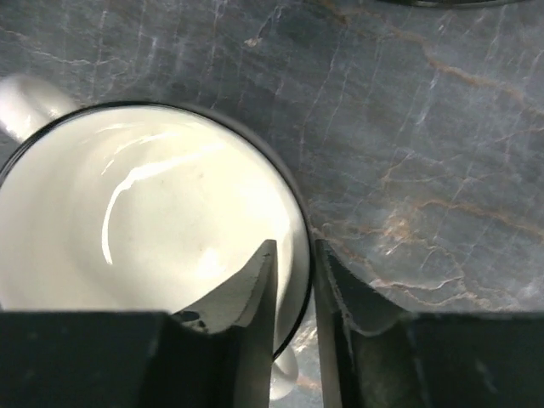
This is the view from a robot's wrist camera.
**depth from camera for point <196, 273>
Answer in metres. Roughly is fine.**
0.17 metres

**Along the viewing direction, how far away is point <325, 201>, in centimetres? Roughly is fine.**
17 centimetres

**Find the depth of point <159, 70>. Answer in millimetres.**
172 millimetres

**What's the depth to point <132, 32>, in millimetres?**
172 millimetres

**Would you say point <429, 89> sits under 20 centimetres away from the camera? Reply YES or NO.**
YES

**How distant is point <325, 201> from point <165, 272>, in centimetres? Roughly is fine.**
8 centimetres

